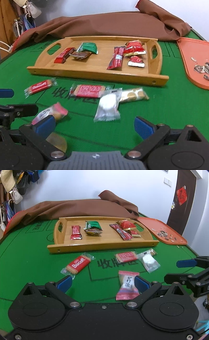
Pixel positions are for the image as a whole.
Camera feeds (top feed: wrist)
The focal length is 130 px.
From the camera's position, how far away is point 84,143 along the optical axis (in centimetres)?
18.8

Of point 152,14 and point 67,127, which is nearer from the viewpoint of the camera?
point 67,127

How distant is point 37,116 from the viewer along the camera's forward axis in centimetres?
20.3

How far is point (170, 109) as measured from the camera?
225mm

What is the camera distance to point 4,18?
0.764 m

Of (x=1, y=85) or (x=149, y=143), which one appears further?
(x=1, y=85)

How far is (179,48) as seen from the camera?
41.5 cm

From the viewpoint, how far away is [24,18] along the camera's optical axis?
80.4 cm

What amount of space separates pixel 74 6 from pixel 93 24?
25.80 inches

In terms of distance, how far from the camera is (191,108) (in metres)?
0.219

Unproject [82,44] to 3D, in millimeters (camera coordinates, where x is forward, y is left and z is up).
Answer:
(411, 70, 130)

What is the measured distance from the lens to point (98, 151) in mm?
176

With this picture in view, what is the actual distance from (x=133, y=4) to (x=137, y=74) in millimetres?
867

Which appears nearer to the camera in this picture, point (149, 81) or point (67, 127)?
point (67, 127)

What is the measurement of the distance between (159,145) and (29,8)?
103.4 cm

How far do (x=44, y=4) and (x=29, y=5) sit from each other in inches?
6.55

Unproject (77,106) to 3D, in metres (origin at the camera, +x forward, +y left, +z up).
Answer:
(0.251, 0.053, -0.042)
